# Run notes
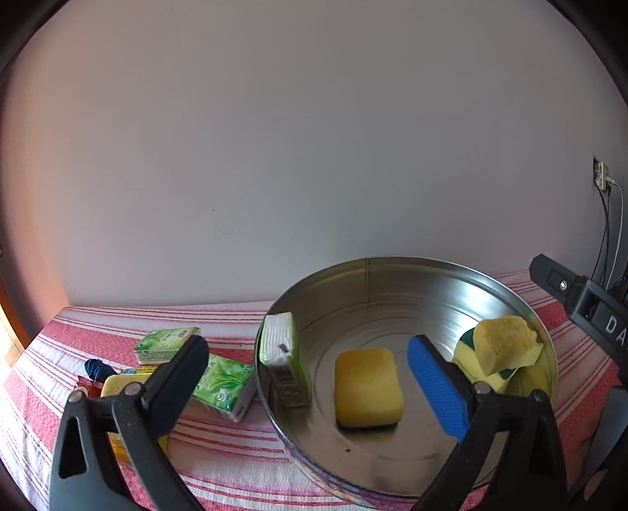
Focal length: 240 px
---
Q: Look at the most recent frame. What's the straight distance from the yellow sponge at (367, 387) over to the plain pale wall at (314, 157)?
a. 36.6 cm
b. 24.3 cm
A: b. 24.3 cm
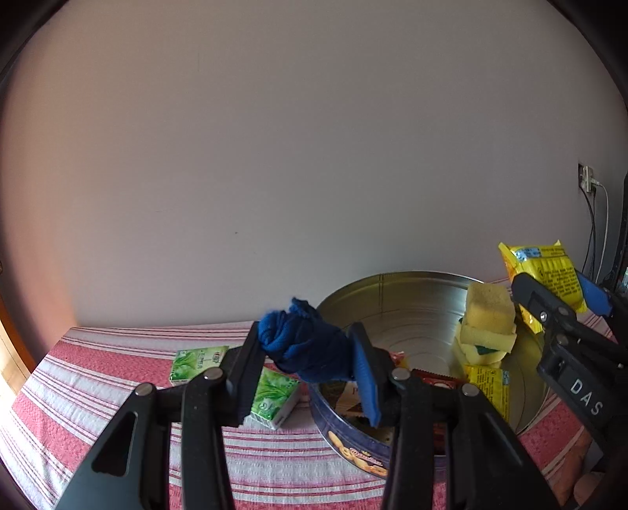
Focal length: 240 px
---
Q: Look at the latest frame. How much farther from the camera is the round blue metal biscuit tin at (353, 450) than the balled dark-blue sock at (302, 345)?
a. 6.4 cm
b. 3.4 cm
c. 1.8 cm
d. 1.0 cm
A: b. 3.4 cm
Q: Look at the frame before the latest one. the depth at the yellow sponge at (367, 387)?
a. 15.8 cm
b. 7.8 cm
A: a. 15.8 cm
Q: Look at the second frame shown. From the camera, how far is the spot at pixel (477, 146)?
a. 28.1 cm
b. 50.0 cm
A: a. 28.1 cm
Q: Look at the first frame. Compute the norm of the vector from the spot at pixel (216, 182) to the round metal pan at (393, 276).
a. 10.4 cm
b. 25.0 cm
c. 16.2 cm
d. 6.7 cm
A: b. 25.0 cm
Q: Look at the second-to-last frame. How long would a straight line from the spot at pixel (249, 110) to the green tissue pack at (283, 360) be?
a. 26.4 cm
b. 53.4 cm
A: a. 26.4 cm
